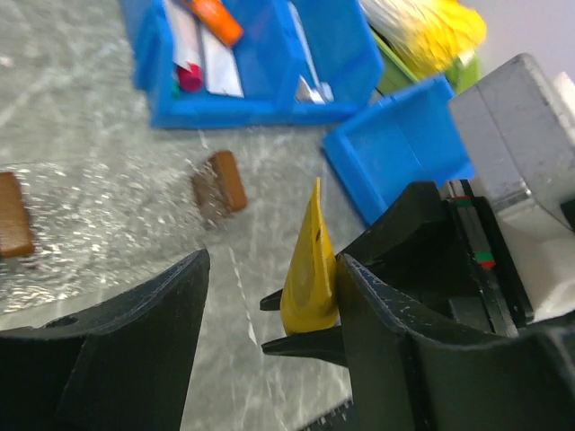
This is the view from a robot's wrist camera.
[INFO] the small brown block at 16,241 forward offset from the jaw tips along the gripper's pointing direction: 5.0cm
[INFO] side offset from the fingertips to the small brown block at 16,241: 17.2cm to the left
